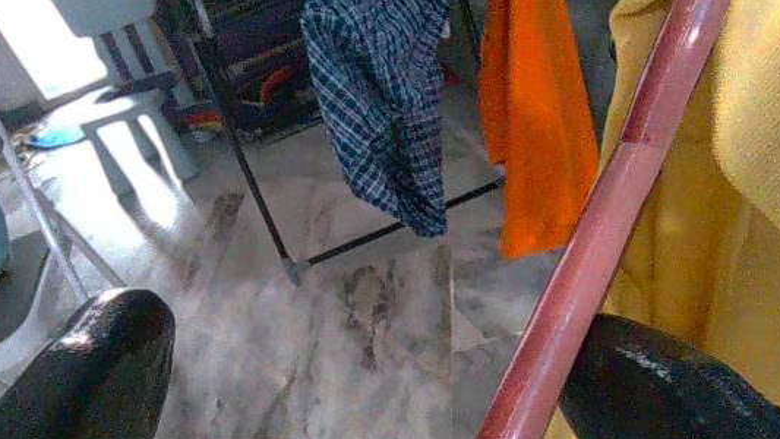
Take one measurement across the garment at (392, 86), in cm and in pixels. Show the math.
Physical span ≈ 16.2 cm
Edges: (313, 84), (439, 88)
Span in the image = √((439 - 313)² + (88 - 84)²) = 126 px
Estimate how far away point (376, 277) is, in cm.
126.3
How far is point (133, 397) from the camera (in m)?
0.08
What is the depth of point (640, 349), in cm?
7.9
